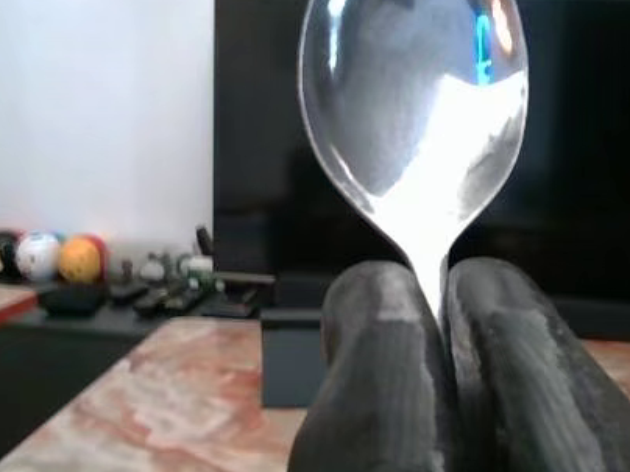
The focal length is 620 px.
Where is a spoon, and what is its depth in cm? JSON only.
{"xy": [410, 92], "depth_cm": 10.8}
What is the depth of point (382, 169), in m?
0.108
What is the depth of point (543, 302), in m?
0.080
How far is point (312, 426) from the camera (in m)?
0.065
